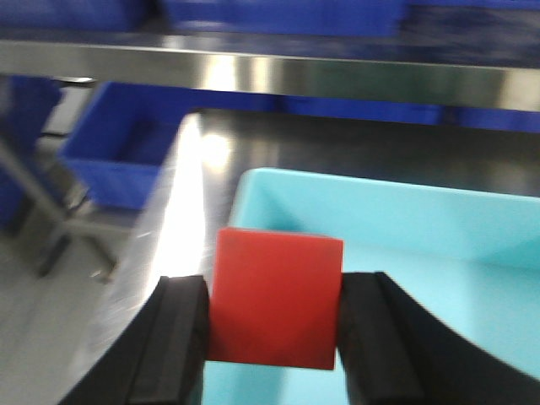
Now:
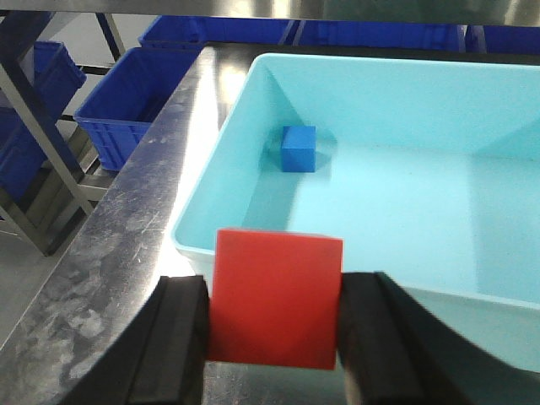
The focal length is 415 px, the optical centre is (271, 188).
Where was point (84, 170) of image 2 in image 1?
[72, 206]
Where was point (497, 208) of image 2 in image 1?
[498, 328]
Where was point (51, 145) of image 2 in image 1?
[37, 188]
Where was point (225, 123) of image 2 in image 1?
hidden
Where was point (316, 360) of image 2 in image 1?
on the gripper
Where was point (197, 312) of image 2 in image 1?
on the gripper
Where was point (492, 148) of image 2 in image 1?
[492, 254]
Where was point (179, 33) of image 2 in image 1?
hidden
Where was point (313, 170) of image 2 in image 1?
hidden
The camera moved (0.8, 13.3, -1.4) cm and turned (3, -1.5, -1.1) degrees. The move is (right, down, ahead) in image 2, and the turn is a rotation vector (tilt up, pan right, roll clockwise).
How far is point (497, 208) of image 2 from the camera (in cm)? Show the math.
Match in image 1: (498, 328)
Lens distortion: small
Without the rotation = (498, 328) rotated by (-3, 1.5, 1.1) degrees = (514, 360)
Disparity in y = 360 - 208 = 152 px
Pixels from centre = 360 - 188 = 172 px
Depth = (focal length · move down - pixels from centre · move ahead) / disparity = (415 · 13.3 - 172 · (-1.4)) / 152 = (5519.5 - (-240.8)) / 152 = 5760.3 / 152 = 37.9 cm
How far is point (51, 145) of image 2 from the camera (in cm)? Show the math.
Match in image 1: (37, 188)
Lens distortion: small
Without the rotation = (37, 188) rotated by (-3, 1.5, 1.1) degrees = (51, 205)
Disparity in y = 205 - 145 = 60 px
Pixels from centre = 205 - 188 = 17 px
Depth = (focal length · move down - pixels from centre · move ahead) / disparity = (415 · 13.3 - 17 · (-1.4)) / 60 = (5519.5 - (-23.8)) / 60 = 5543.3 / 60 = 92.4 cm
